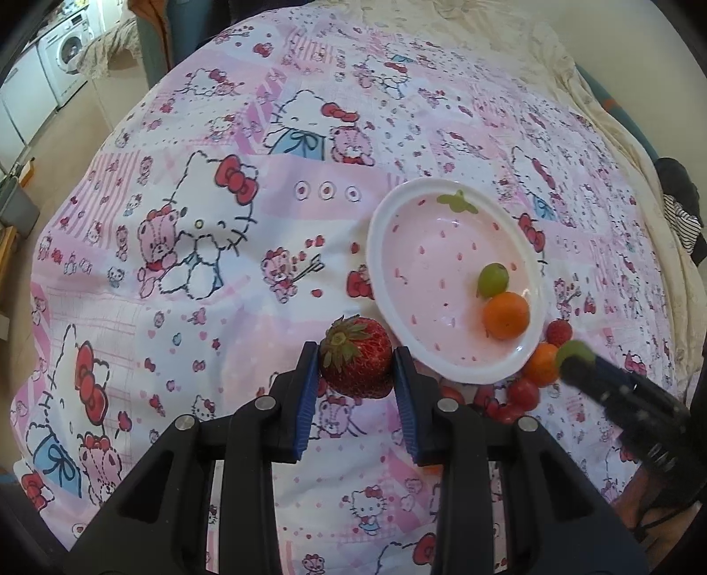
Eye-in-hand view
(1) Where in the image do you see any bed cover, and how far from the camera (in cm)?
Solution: [186, 274], 17.8 centimetres
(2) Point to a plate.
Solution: [376, 248]
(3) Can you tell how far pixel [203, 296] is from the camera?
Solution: I'd say 17.2 centimetres.
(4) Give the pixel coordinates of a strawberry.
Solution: [356, 356]
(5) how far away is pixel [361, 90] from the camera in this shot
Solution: Somewhere near 29.7 centimetres.
